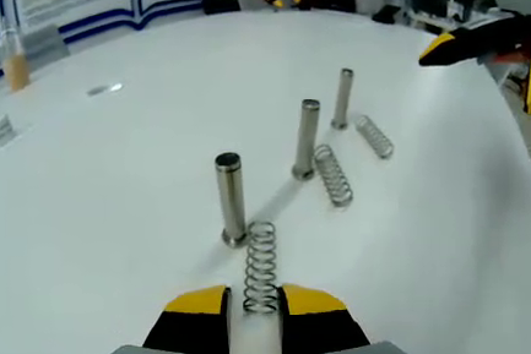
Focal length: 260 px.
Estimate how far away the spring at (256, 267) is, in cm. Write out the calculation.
Real span ≈ 1.6 cm
Opposite edges: (245, 267), (276, 267)
Apparent span = 276 - 245 = 31 px
Depth = focal length · real span / apparent span = 260 · 1.6 / 31 = 13.4 cm
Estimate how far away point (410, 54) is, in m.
0.54
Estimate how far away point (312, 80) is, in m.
0.34
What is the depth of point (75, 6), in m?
1.35
